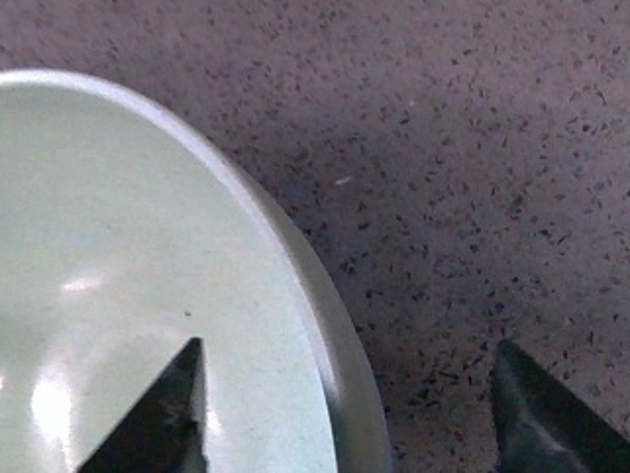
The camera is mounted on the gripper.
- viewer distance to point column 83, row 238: 177 millimetres
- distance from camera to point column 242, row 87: 226 millimetres
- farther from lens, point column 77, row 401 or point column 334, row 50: Point column 334, row 50
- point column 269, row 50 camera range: 229 millimetres
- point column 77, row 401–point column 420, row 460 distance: 83 millimetres
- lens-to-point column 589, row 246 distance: 196 millimetres
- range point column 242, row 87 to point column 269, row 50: 15 millimetres
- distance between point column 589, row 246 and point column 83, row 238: 122 millimetres
